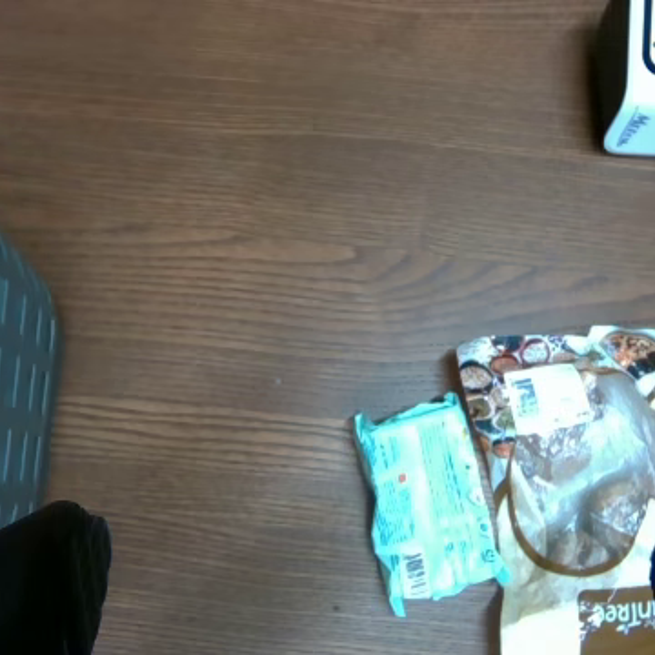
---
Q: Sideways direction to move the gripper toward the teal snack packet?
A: right
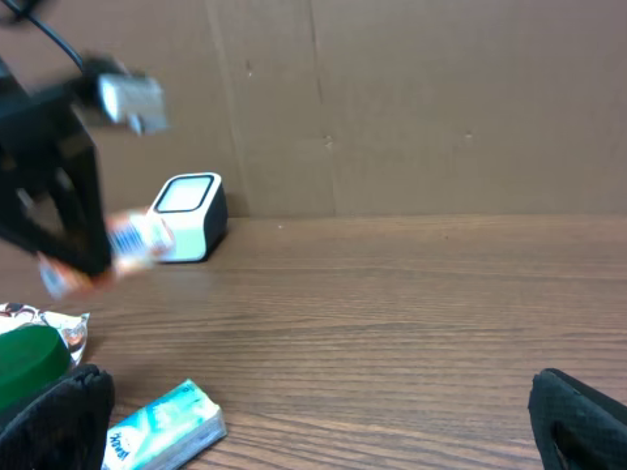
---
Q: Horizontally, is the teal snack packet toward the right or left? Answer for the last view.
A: left
